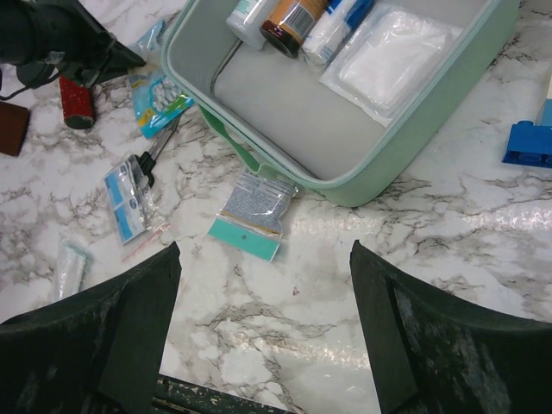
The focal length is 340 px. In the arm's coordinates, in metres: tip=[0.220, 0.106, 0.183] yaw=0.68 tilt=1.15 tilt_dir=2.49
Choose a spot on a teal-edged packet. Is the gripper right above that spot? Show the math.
Teal-edged packet: at (247, 223)
Where the gripper would land: (363, 267)
Gap right in the image ≈ -0.109 m
Gap up in the image ≈ 0.046 m
Image right, in the arm's axes = (cos(yaw), sin(yaw)) = (cos(0.68), sin(0.68)) = (0.778, 0.629)
Image up, in the arm's axes = (-sin(yaw), cos(yaw)) = (-0.629, 0.778)
Move = gap right × image right + gap up × image up = -0.109 × (0.778, 0.629) + 0.046 × (-0.629, 0.778) = (-0.114, -0.033) m
Target = tip + move = (0.220, 0.106) + (-0.114, -0.033) = (0.106, 0.073) m
Length of the move = √((-0.114)² + (-0.033)²) = 0.119 m
Lined up (within 0.02 m)? 0.119 ≥ 0.02, so no
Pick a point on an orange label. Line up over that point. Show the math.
Orange label: at (296, 16)
Where the gripper would land: (363, 267)
Gap right in the image ≈ -0.036 m
Gap up in the image ≈ 0.232 m
Image right, in the arm's axes = (cos(yaw), sin(yaw)) = (cos(0.68), sin(0.68)) = (0.778, 0.629)
Image up, in the arm's axes = (-sin(yaw), cos(yaw)) = (-0.629, 0.778)
Move = gap right × image right + gap up × image up = -0.036 × (0.778, 0.629) + 0.232 × (-0.629, 0.778) = (-0.174, 0.158) m
Target = tip + move = (0.220, 0.106) + (-0.174, 0.158) = (0.046, 0.264) m
Length of the move = √((-0.174)² + 0.158²) = 0.235 m
Already lined up (within 0.02 m)? 0.235 ≥ 0.02, so no
